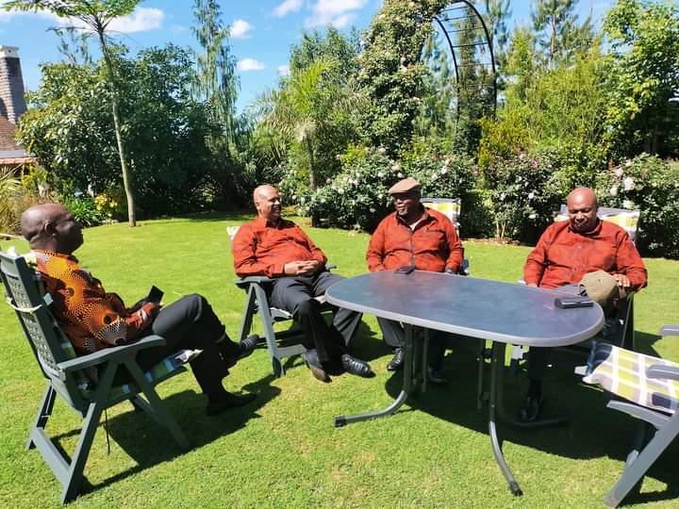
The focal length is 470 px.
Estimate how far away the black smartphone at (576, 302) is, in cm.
240.2
